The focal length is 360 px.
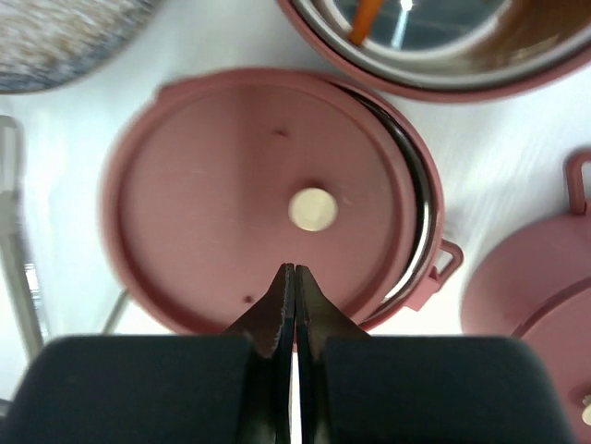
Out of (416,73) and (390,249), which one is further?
(390,249)

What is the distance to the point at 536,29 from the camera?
0.519ft

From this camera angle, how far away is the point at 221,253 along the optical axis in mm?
188

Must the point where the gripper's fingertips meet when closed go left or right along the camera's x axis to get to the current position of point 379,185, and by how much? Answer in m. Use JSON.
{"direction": "right", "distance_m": 0.039}

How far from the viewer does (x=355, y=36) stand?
0.633ft

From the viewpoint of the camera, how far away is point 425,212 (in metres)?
0.167

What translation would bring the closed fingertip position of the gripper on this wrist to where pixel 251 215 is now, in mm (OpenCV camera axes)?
(-22, -25, 32)

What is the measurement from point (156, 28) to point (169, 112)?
0.303 feet

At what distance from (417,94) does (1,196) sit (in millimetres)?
298

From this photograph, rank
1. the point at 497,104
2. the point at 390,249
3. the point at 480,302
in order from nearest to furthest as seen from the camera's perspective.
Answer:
the point at 390,249
the point at 497,104
the point at 480,302

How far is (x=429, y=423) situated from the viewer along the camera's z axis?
0.029m

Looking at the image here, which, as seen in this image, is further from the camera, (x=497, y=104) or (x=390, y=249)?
(x=497, y=104)

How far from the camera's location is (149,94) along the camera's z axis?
0.738 ft

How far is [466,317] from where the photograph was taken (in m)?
0.246

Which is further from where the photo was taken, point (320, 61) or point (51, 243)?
point (51, 243)

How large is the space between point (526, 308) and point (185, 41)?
0.241 meters

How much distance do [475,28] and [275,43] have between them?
10.8cm

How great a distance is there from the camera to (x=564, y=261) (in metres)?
0.189

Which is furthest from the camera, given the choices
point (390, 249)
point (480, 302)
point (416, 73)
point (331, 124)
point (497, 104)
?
point (480, 302)

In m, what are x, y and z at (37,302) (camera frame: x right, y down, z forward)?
(-0.222, 0.065, 0.303)

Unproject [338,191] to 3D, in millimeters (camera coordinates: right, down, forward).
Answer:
(18, -16, 171)

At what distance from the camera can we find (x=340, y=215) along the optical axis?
0.175 metres

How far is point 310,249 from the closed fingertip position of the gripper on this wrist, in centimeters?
3.7

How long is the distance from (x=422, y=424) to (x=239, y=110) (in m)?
0.151

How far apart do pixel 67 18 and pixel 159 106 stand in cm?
11.7

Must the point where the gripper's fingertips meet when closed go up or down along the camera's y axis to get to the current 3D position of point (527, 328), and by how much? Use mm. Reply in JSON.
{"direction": "down", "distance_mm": 33}

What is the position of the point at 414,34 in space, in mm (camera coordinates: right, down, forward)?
(62, -103, 194)
